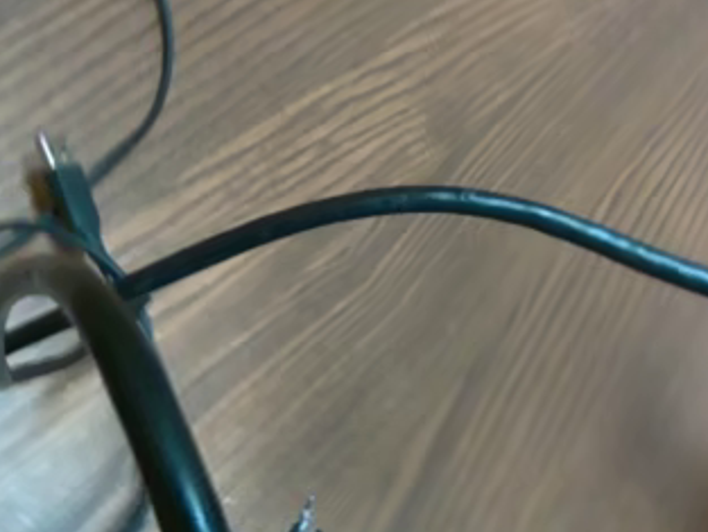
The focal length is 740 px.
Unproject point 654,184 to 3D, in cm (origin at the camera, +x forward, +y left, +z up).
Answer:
(56.4, -21.8, 5.8)

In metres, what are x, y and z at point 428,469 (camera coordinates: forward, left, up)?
(0.350, -0.035, -0.097)

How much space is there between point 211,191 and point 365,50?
145 millimetres

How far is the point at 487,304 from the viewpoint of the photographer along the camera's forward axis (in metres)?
0.413

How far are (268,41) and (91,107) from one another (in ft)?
0.361

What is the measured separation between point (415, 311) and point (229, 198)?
11.2 cm

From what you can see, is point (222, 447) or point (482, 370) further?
point (482, 370)

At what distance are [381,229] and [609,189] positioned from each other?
21.6cm

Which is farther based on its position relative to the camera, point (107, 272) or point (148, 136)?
point (148, 136)

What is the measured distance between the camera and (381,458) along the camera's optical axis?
33.6 cm

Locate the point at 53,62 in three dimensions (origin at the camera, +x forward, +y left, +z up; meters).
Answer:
(0.303, 0.127, 0.085)

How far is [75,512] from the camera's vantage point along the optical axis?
24.8 cm

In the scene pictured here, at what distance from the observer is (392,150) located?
0.408 meters

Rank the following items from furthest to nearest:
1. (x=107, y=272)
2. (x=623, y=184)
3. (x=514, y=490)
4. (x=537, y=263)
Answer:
(x=623, y=184) > (x=537, y=263) > (x=514, y=490) > (x=107, y=272)

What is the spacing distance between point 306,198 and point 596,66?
1.013 ft

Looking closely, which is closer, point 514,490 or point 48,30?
point 48,30

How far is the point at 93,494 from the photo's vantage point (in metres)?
0.254

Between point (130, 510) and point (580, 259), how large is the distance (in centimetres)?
32.6

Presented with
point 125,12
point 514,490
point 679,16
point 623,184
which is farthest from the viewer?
point 679,16

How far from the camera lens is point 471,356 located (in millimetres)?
392

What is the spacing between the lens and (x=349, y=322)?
0.351 meters

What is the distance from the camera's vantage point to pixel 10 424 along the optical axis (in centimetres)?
24.5

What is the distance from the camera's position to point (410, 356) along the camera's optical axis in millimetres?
367
